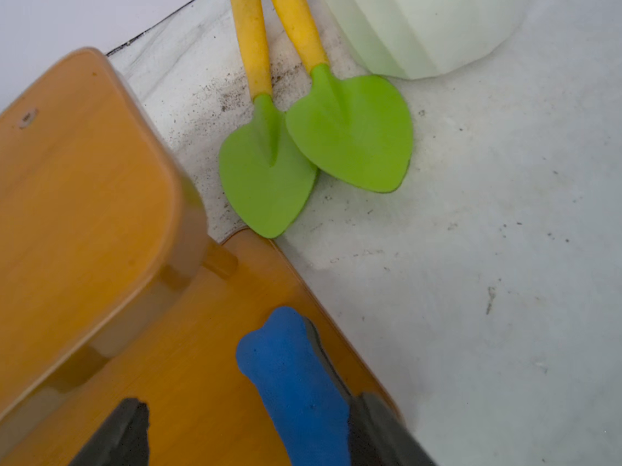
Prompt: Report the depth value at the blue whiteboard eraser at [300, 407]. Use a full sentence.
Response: In camera coordinates, the blue whiteboard eraser at [300, 407] has a depth of 0.159 m.

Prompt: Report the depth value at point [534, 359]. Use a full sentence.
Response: In camera coordinates, point [534, 359] has a depth of 0.174 m.

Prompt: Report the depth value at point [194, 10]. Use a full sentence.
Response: In camera coordinates, point [194, 10] has a depth of 0.360 m.

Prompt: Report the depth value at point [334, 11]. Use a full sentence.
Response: In camera coordinates, point [334, 11] has a depth of 0.210 m.

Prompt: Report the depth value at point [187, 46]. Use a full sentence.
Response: In camera coordinates, point [187, 46] has a depth of 0.340 m.

